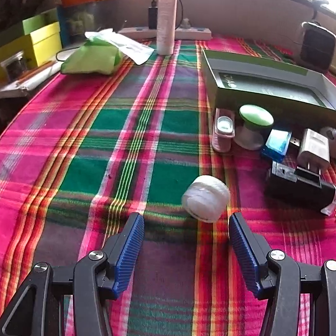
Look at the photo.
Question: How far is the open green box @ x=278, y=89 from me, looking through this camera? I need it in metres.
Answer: 0.271 metres

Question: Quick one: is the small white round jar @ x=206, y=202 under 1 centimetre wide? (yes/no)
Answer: no

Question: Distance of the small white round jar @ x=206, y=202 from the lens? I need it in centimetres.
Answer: 11.1 centimetres

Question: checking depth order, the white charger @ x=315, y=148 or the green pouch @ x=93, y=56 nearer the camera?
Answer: the white charger

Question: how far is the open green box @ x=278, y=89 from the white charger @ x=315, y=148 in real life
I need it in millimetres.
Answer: 155 millimetres

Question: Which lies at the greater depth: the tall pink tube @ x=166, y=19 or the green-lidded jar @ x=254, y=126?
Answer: the tall pink tube

